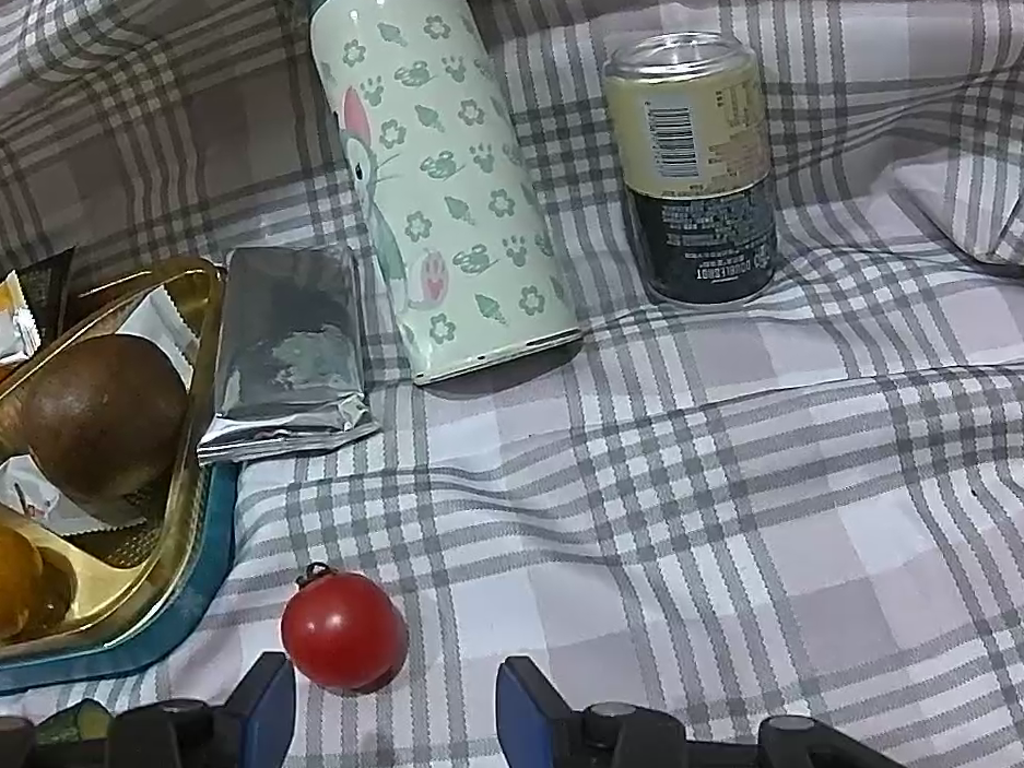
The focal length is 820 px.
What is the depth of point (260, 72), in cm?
33.6
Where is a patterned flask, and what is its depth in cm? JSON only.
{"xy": [434, 173], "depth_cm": 26.2}
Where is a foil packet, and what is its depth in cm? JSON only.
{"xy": [286, 358], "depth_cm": 30.4}
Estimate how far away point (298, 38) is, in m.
0.33
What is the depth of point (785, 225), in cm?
29.9
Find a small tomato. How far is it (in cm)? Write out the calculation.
Location: (343, 628)
Opposite edges: (286, 603), (404, 662)
Apparent span = √((404 − 286)² + (662 − 603)²) = 132 px
Physical span ≈ 3.8 cm
Depth = focal length × physical span / apparent span = 820 × 3.8 / 132 = 23.6 cm
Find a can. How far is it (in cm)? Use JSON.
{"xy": [696, 184], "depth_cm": 25.2}
